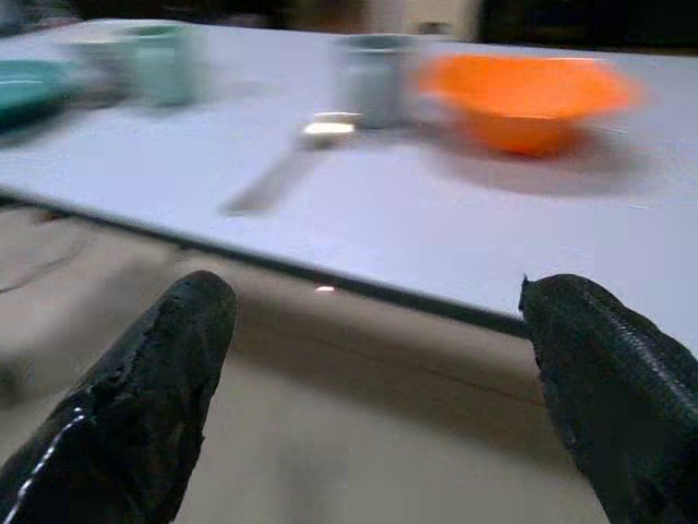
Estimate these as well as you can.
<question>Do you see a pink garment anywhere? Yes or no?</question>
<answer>no</answer>
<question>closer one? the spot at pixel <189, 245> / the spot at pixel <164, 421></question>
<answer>the spot at pixel <164, 421></answer>
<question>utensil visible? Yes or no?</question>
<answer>yes</answer>
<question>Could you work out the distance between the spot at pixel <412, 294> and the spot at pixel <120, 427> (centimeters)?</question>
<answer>24.6 centimetres</answer>
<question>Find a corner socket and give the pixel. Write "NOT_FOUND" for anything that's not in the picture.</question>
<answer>NOT_FOUND</answer>
